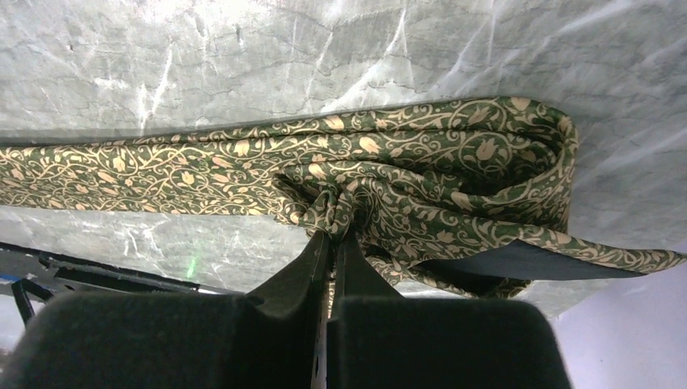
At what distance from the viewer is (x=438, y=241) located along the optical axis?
12.4 centimetres

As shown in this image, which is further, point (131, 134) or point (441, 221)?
point (131, 134)

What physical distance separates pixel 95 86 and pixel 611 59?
0.173m

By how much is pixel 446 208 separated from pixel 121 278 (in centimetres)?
27.4

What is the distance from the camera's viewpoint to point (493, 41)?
0.320 feet

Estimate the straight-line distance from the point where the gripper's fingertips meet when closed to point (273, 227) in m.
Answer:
0.052

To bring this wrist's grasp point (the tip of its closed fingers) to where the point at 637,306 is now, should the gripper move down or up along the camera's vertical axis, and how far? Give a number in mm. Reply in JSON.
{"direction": "down", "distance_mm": 44}

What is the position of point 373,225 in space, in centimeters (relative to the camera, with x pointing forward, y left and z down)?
(13.7, -0.9, 1.3)

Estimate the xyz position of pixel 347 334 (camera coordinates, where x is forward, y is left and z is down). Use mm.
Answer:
(31, 0, 13)

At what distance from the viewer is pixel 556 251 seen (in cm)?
10.9

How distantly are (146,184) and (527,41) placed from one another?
0.164m

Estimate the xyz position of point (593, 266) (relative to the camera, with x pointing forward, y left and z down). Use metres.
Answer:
(0.115, -0.080, 0.024)

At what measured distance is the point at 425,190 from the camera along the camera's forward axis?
0.401ft

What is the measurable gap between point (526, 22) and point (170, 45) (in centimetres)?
10.8

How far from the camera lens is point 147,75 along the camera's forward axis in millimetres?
125

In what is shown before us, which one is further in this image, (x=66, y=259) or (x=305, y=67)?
(x=66, y=259)

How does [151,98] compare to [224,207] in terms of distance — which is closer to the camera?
[151,98]

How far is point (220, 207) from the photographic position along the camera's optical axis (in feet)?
0.569

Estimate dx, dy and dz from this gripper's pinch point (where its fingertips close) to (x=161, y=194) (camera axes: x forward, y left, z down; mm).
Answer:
(21, 86, -18)

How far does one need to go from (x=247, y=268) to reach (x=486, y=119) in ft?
0.588

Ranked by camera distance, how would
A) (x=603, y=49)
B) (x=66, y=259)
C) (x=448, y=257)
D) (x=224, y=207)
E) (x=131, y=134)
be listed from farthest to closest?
(x=66, y=259) > (x=224, y=207) > (x=131, y=134) > (x=448, y=257) > (x=603, y=49)

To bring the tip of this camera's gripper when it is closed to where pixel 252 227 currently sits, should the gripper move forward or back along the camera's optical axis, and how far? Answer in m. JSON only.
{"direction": "forward", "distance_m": 0.042}

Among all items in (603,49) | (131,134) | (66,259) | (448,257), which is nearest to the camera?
(603,49)

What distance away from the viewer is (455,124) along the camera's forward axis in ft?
0.374

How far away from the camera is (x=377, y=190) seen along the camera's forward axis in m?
0.127

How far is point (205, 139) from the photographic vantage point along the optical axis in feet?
0.453

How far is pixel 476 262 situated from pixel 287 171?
0.264 feet
